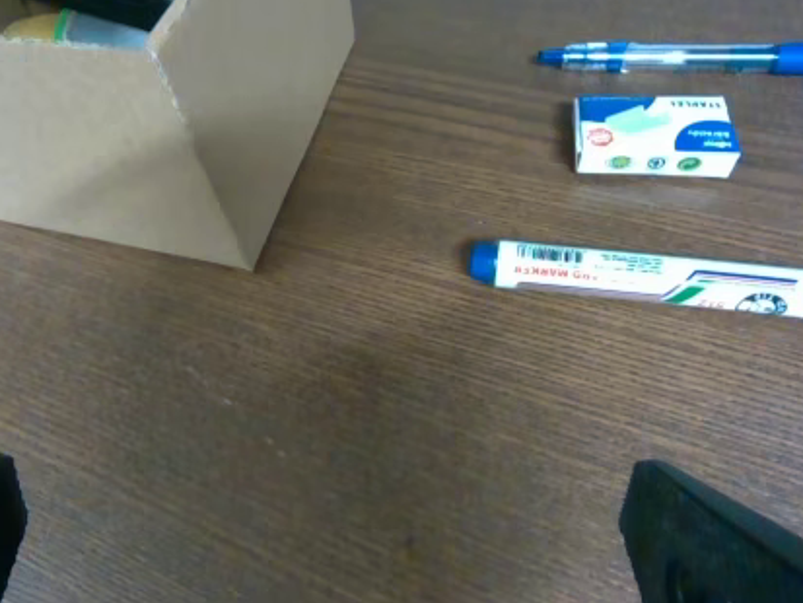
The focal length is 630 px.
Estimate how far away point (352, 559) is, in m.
0.18
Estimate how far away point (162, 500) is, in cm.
19.6
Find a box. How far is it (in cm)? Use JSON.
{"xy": [665, 137], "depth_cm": 22.3}
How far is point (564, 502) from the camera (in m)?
0.18
